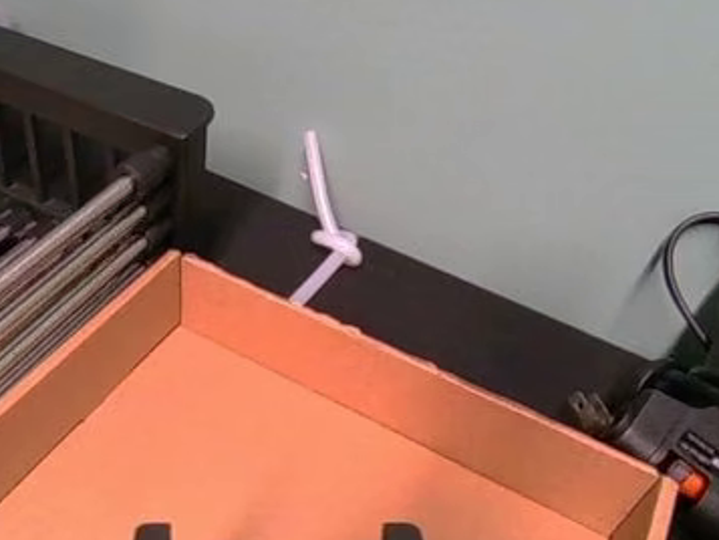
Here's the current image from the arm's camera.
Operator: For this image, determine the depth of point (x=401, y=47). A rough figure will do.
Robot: approx. 35 centimeters
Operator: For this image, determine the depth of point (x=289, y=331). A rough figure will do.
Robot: approx. 31 centimeters
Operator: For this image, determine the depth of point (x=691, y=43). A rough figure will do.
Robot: approx. 30 centimeters
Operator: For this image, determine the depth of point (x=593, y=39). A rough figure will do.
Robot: approx. 32 centimeters
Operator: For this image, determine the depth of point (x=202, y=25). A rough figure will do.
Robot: approx. 40 centimeters
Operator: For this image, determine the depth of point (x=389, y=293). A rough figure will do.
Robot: approx. 38 centimeters
